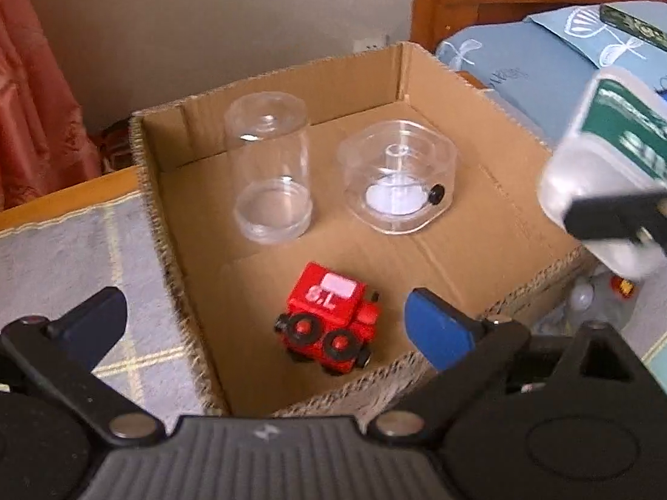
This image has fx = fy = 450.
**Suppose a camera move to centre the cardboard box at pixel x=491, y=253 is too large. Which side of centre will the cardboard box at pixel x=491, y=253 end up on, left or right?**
left

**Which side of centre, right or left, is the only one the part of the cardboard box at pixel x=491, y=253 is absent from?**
left

